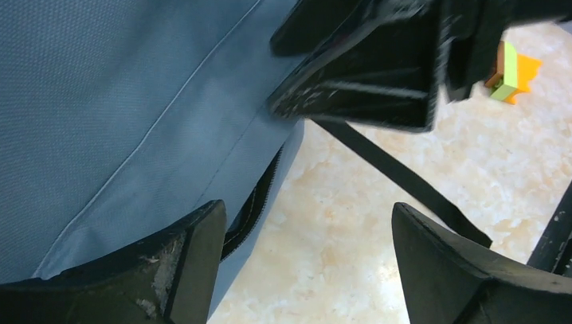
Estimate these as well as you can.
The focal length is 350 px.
In the real scene, point (366, 56) and point (272, 234) are separated by 0.26 m, point to point.
Along the optical axis, point (294, 204) is offset behind point (184, 102) by 0.21 m.
Point (394, 103) is at a depth of 0.16 m.
In the depth comparison of point (366, 56) and point (283, 213), the closer one is point (366, 56).
Of point (272, 234) and point (208, 180), the one sitting further away is point (272, 234).
